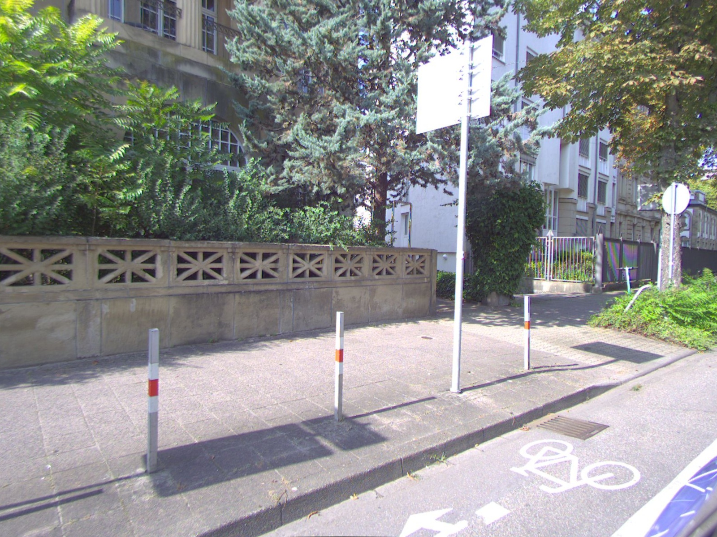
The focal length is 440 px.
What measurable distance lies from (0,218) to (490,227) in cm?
959

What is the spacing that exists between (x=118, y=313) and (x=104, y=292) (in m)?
0.28

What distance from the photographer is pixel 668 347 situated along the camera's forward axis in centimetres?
773

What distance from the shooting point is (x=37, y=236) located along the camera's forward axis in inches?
184

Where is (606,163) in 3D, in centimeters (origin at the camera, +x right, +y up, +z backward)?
(1864, 759, -3405)

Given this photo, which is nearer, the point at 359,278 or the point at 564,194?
the point at 359,278

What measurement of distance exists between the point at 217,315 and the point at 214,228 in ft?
4.10

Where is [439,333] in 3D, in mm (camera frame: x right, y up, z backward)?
(1366, -1056, -7590)

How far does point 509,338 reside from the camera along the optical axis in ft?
25.1

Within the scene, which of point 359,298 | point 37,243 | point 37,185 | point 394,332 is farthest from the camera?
point 359,298

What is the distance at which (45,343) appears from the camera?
477 centimetres

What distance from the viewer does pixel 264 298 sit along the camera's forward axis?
6676mm

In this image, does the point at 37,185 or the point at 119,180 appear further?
the point at 119,180

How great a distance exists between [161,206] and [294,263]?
86.2 inches

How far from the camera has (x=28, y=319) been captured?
4659 mm

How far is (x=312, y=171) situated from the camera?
7766mm

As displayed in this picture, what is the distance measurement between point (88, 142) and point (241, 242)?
226 centimetres

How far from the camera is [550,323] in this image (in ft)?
30.4

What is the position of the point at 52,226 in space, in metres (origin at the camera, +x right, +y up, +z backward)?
(-3.76, 0.50, -5.32)

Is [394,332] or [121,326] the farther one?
[394,332]

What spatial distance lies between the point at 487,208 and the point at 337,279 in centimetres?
505

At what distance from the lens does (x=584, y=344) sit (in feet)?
24.7

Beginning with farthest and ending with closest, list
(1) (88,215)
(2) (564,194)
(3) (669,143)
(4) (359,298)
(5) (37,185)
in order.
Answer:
(2) (564,194)
(3) (669,143)
(4) (359,298)
(1) (88,215)
(5) (37,185)
